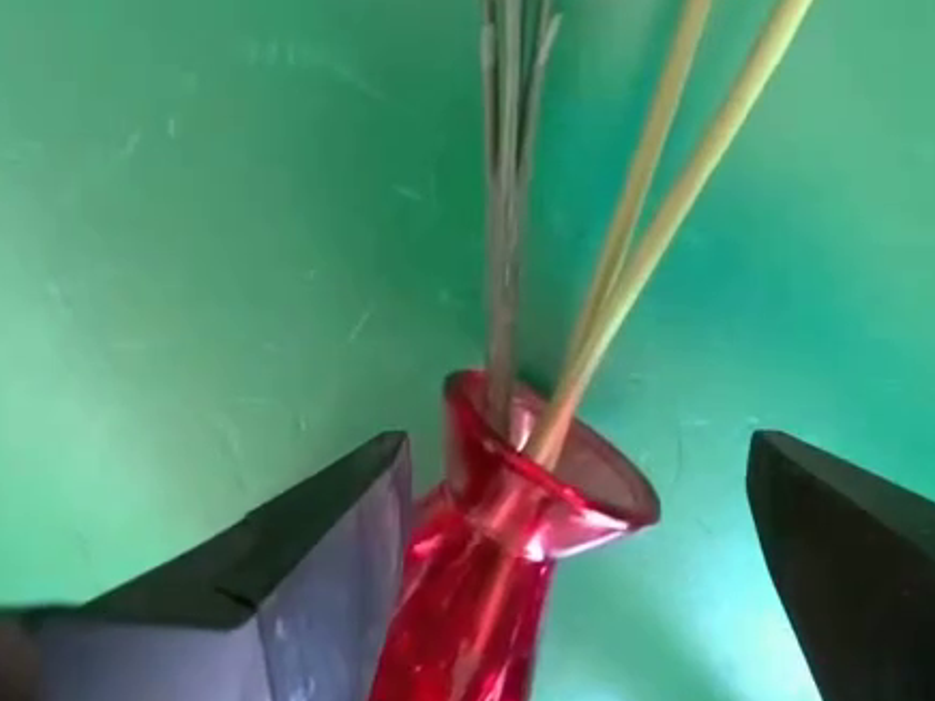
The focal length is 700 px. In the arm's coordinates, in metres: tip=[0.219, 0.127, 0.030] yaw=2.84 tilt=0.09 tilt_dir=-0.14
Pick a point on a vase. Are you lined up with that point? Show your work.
Vase: at (515, 515)
Spot straight below the gripper: (589, 389)
Offset right in the picture ≈ -0.013 m
Offset up in the picture ≈ -0.020 m
Picture right, in the arm's axes = (cos(yaw), sin(yaw)) = (cos(2.84), sin(2.84)) = (-0.955, 0.297)
Picture up, in the arm's axes = (-sin(yaw), cos(yaw)) = (-0.297, -0.955)
Move = offset right · picture right + offset up · picture up = -0.013 · (-0.955, 0.297) + (-0.020) · (-0.297, -0.955) = (0.018, 0.015) m
New position = tip + move = (0.219, 0.127) + (0.018, 0.015) = (0.237, 0.142) m
Distance to move = √(0.018² + 0.015²) = 0.023 m
Lined up (within 0.02 m)? 0.023 ≥ 0.02, so no
